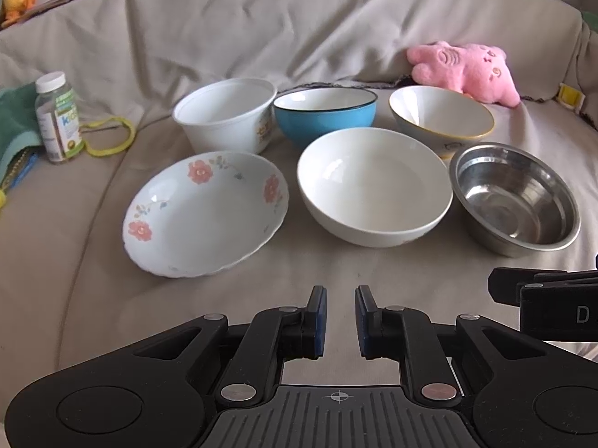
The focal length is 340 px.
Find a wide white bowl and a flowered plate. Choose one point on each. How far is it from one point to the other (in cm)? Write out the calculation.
Wide white bowl: pixel (375, 184), depth ≈ 38.5 cm
Flowered plate: pixel (207, 213), depth ≈ 37.8 cm
Offset in the image plane ≈ 19.8 cm
Depth offset = 38.5 - 37.8 = 0.7 cm
Distance = √(offset in the image plane² + depth offset²) = √(19.8² + 0.7²) = 19.8 cm
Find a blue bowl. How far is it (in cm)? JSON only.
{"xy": [325, 116], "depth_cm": 38.5}
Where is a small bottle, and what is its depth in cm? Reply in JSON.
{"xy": [58, 118], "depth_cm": 42.1}
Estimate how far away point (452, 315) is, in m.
0.30
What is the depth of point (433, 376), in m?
0.07
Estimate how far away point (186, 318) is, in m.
0.29
